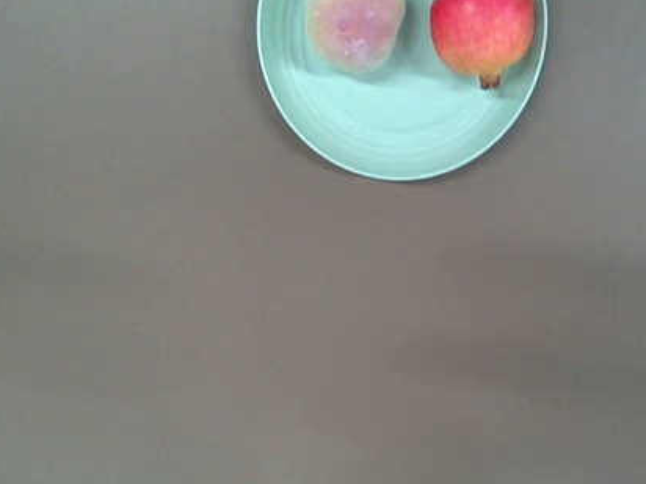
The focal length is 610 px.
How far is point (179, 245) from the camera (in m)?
0.554
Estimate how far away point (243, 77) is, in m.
0.505
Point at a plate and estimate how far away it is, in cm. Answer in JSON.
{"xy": [411, 119], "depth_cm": 50.8}
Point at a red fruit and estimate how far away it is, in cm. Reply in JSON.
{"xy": [480, 10], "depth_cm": 41.5}
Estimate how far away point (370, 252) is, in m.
0.550
